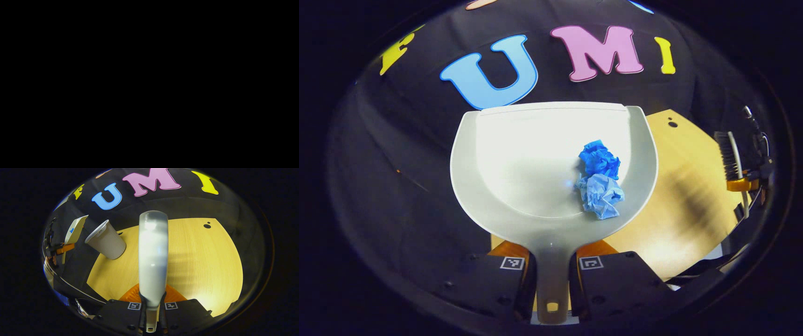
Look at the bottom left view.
1. How long would a straight line from the white garbage bin at column 107, row 241 to the surface at column 116, row 220 be?
15.1 in
2. which is nearer, the desktop at column 205, row 261 or the white garbage bin at column 107, row 241
The desktop
3. Report the depth value at the broom at column 152, row 256.
3.4 in
4. When you look at this photo, can you tell me which of the two, the surface at column 187, row 222 or the surface at column 144, row 309, is positioned farther away from the camera that took it?
The surface at column 187, row 222
